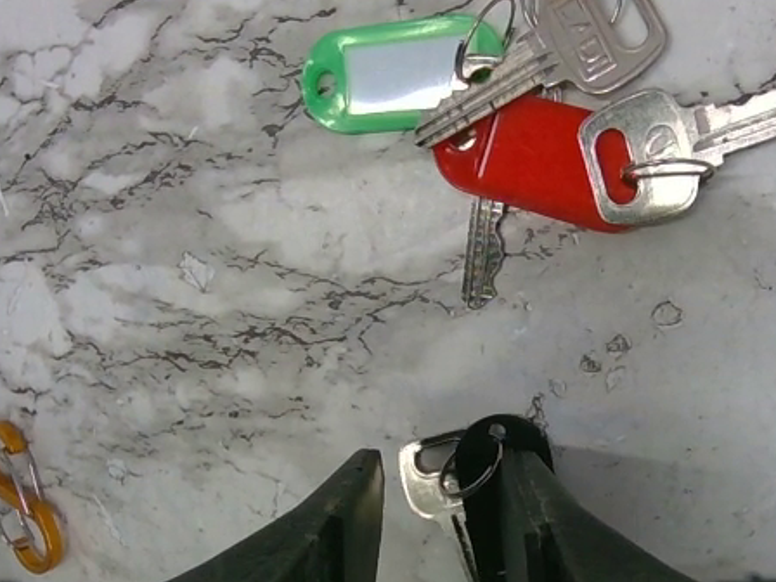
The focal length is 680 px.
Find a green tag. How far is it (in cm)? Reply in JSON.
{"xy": [375, 77], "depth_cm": 15.1}
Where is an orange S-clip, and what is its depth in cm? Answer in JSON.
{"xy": [2, 484], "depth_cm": 21.8}
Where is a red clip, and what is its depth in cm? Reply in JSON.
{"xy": [517, 158], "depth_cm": 13.9}
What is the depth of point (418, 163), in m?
0.15
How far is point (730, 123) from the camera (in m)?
0.13
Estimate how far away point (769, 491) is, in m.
0.14
